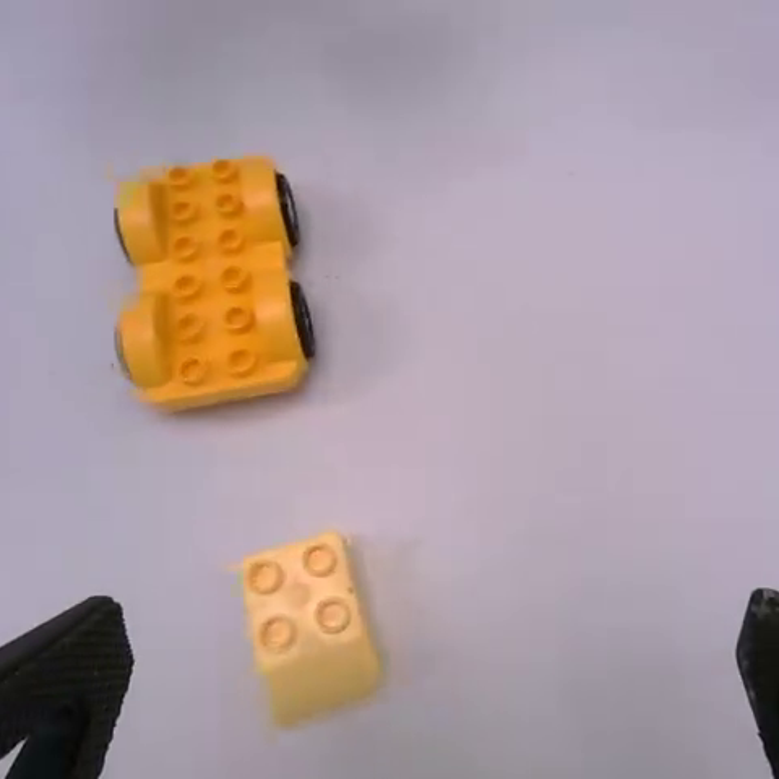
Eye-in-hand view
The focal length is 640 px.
Operator: Determine the axial distance between the fingertips and the small yellow block at x=318, y=664.
A) 0.033 m B) 0.052 m
Robot: B) 0.052 m
Operator: Check whether the end effector's approach axis comes within 0.031 m of the orange-yellow assembly at x=215, y=328.
A) Yes B) No
Robot: B) No
Operator: pointing at the small yellow block at x=318, y=664: required horizontal and vertical move
A) right by 0.030 m and up by 0.067 m B) left by 0.030 m and down by 0.067 m C) left by 0.030 m and up by 0.067 m D) right by 0.030 m and down by 0.067 m
Robot: B) left by 0.030 m and down by 0.067 m
Operator: Camera-to-orange-yellow assembly at x=215, y=328 range?
A) 0.350 m B) 0.212 m
Robot: B) 0.212 m
